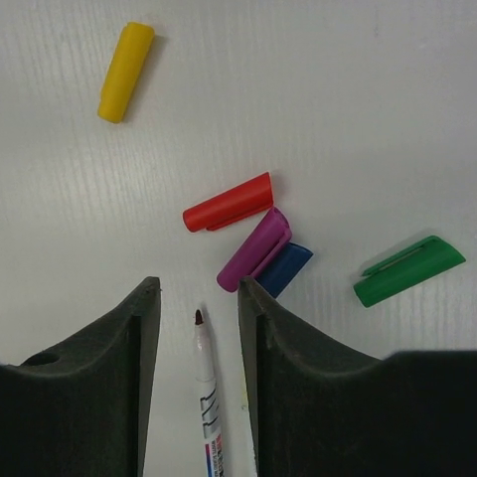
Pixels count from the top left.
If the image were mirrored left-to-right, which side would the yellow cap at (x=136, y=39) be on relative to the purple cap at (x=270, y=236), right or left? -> Right
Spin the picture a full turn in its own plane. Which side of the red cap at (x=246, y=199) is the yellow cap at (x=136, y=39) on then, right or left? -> Left
